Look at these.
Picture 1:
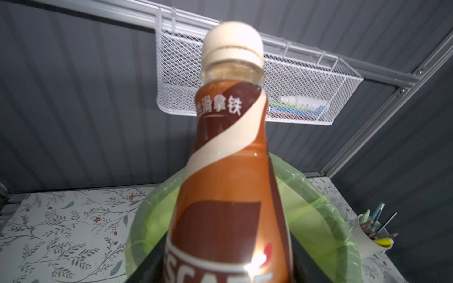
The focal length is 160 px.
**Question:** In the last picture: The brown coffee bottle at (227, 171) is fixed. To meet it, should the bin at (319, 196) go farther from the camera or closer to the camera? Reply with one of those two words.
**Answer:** closer

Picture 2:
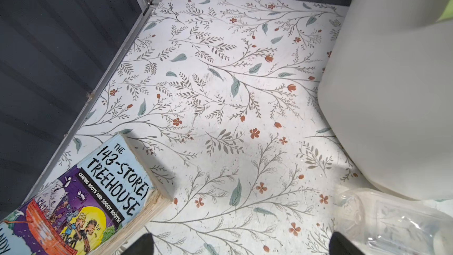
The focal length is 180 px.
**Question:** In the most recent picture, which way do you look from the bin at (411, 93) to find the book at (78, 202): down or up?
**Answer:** down

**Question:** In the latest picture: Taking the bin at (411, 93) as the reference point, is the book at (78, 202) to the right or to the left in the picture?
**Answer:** left

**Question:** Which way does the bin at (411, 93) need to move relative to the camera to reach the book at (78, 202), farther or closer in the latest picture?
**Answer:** farther

